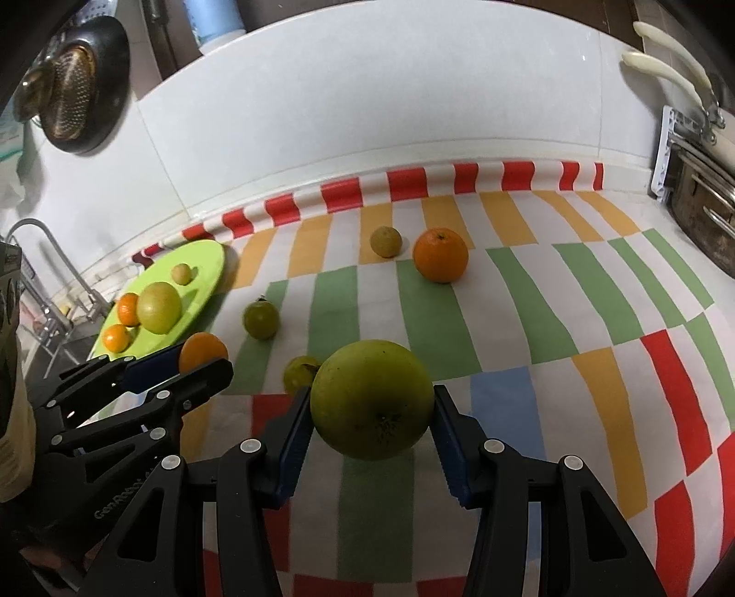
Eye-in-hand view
distance from the large green apple at (372, 398) to the spot at (509, 374): 9.9 cm
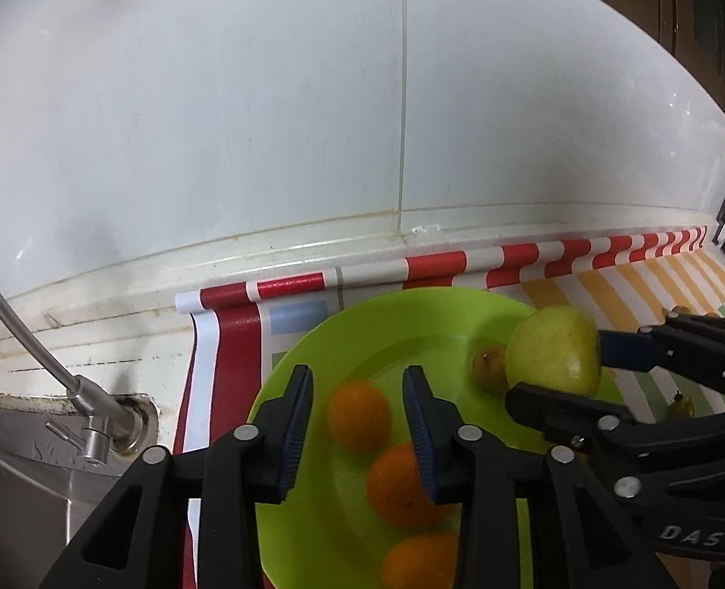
distance from the small brownish fruit at (487, 369) to the lime green plate at (413, 320): 5.8 cm
